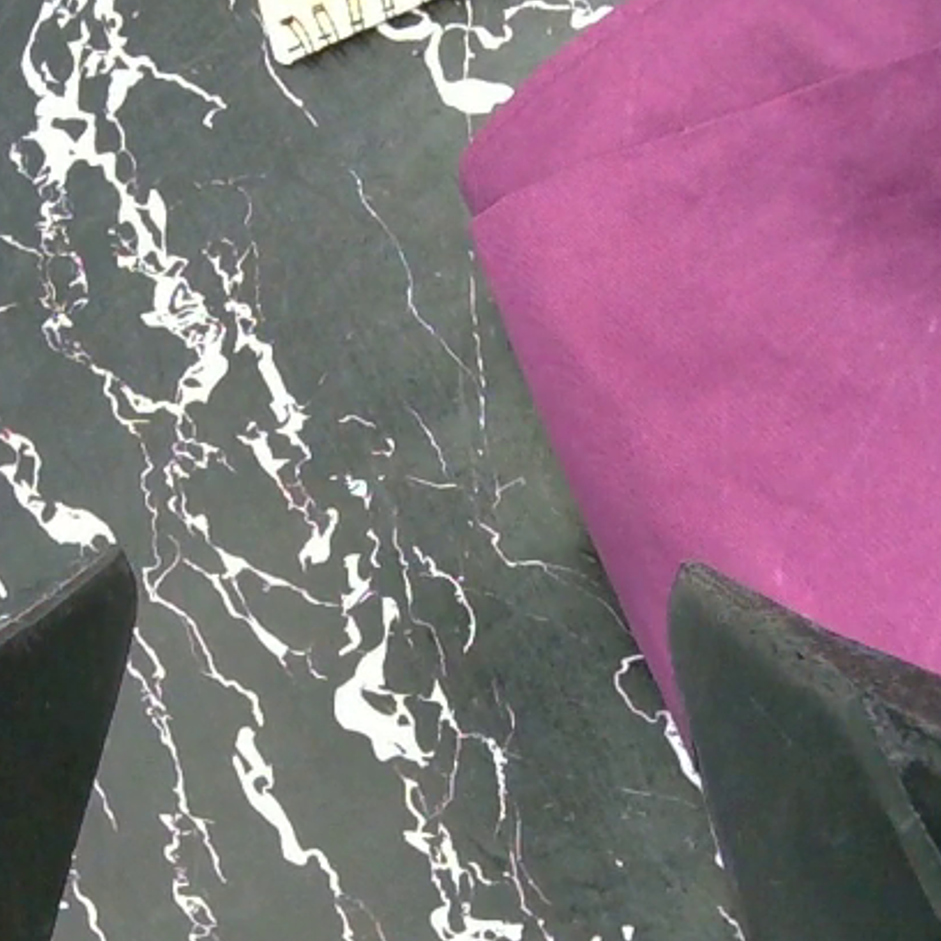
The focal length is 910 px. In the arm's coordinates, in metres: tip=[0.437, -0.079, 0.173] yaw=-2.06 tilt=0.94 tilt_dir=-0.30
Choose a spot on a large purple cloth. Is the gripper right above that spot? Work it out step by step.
Large purple cloth: pixel (819, 217)
Where the gripper would land: (524, 543)
Error right in the image ≈ 0.082 m
Error up in the image ≈ 0.082 m
Image right, in the arm's axes = (cos(yaw), sin(yaw)) = (cos(-2.06), sin(-2.06)) = (-0.470, -0.883)
Image up, in the arm's axes = (-sin(yaw), cos(yaw)) = (0.883, -0.470)
Move = error right · image right + error up · image up = 0.082 · (-0.470, -0.883) + 0.082 · (0.883, -0.470) = (0.034, -0.111) m
Target = tip + move = (0.437, -0.079) + (0.034, -0.111) = (0.471, -0.190) m
Distance to move = √(0.034² + (-0.111)²) = 0.116 m
Lined up (within 0.02 m)? 0.116 ≥ 0.02, so no
